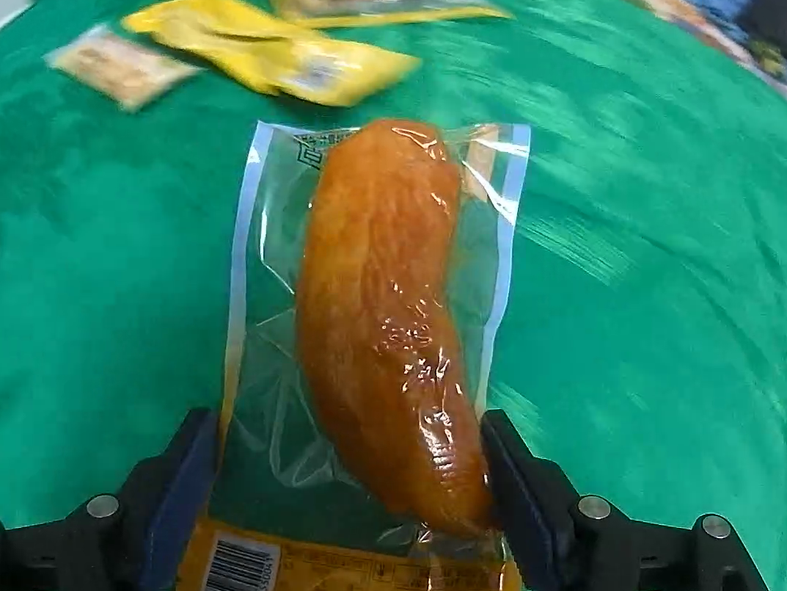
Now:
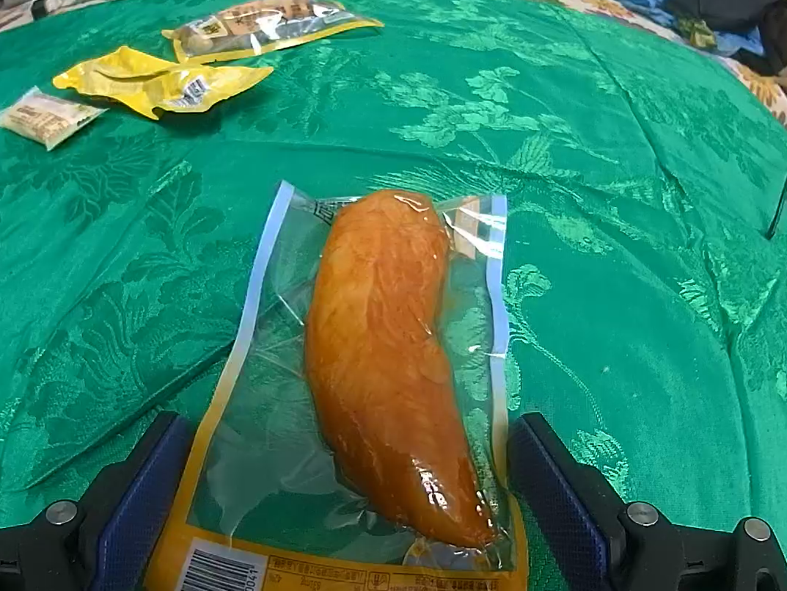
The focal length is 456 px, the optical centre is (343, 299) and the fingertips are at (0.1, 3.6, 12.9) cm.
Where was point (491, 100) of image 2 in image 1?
[613, 133]
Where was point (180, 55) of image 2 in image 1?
[284, 12]
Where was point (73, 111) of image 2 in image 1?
[156, 64]
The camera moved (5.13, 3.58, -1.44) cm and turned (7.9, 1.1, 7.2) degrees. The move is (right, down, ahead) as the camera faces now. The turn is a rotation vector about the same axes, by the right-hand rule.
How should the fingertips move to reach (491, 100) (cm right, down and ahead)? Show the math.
Same point in image 1: (613, 133)
Lens distortion: too large to triangulate
Estimated depth ≈ 23.0 cm
Right of the camera ≈ 8.3 cm
Down from the camera ≈ -11.2 cm
Offset = (right, down, depth) - fingertips = (8.3, -11.2, 23.0) - (0.1, 3.6, 12.9) = (8.2, -14.8, 10.1) cm
Between the fingers? no
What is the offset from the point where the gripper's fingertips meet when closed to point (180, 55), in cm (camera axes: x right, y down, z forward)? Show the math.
Same point in image 1: (284, 12)
Lens distortion: too large to triangulate
Estimated depth ≈ 25.5 cm
Right of the camera ≈ -10.7 cm
Down from the camera ≈ -16.1 cm
Offset = (right, down, depth) - fingertips = (-10.7, -16.1, 25.5) - (0.1, 3.6, 12.9) = (-10.8, -19.7, 12.6) cm
Between the fingers? no
